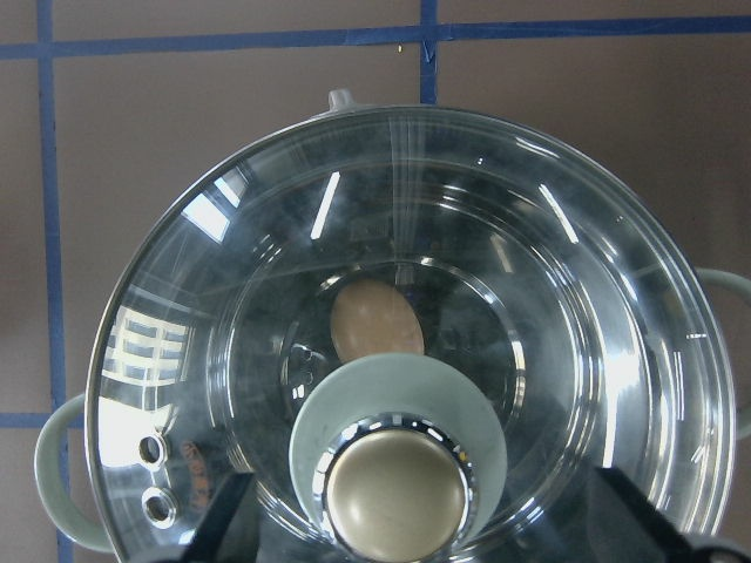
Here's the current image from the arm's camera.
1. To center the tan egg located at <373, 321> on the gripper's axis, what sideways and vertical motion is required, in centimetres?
1.5 to the left and 2.9 up
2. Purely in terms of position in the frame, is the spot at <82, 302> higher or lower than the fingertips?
higher
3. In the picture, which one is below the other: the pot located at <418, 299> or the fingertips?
the fingertips
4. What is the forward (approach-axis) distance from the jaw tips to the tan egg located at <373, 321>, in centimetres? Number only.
11.0
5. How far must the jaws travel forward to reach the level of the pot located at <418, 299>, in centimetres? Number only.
12.8
